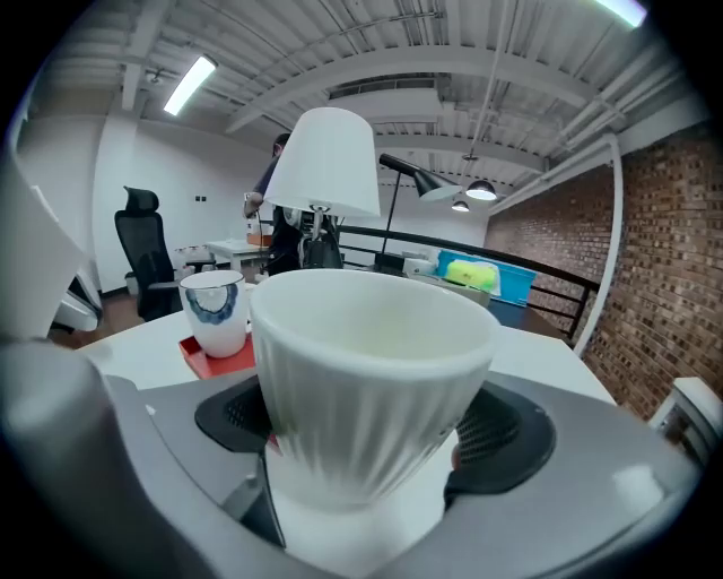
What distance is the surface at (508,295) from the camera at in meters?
0.569

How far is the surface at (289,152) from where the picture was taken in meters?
0.220

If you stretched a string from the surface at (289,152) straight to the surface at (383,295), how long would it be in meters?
0.272

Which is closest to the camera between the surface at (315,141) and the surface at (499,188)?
surface at (315,141)

